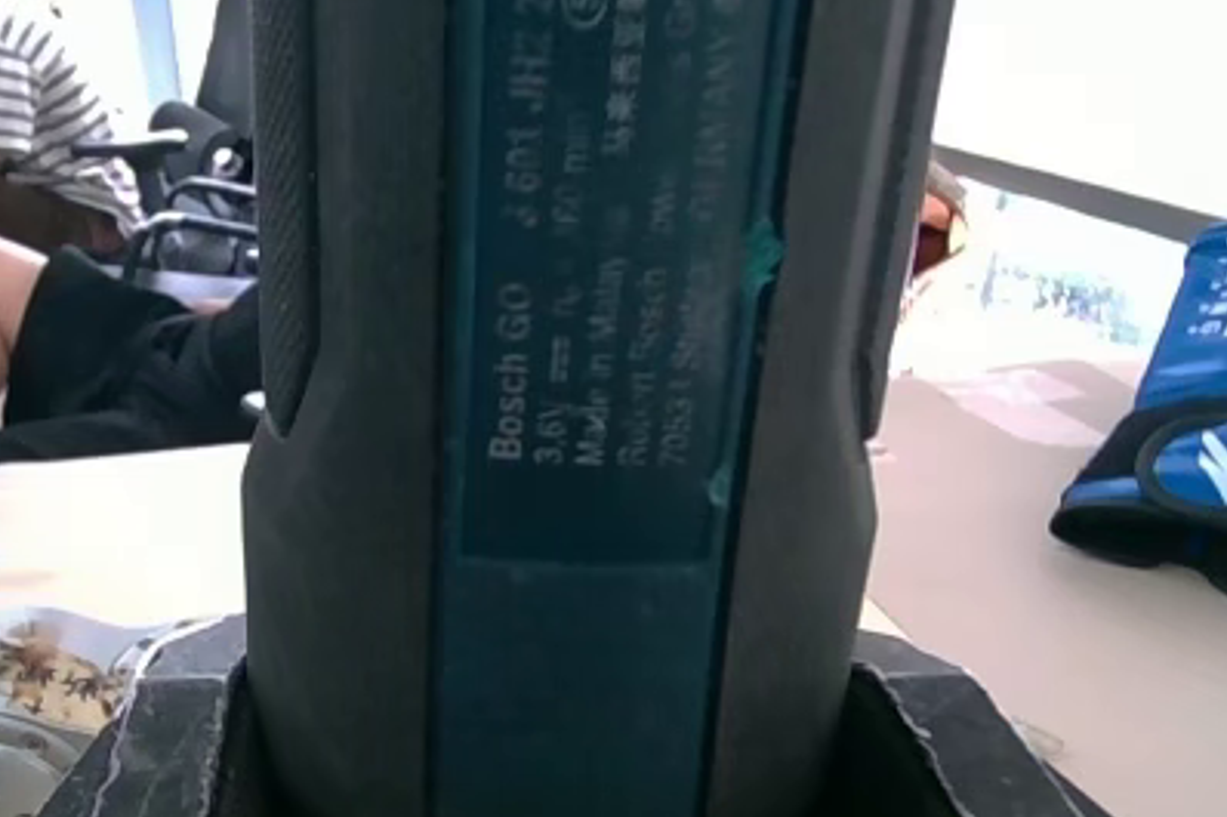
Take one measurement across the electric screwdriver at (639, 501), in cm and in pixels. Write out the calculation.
True size ≈ 3.4 cm
Opposite edges: (244, 498), (870, 503)
Size in pixels = √((870 - 244)² + (503 - 498)²) = 626 px
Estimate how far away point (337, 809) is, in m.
0.07
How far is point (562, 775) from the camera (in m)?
0.07
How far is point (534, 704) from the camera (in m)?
0.07
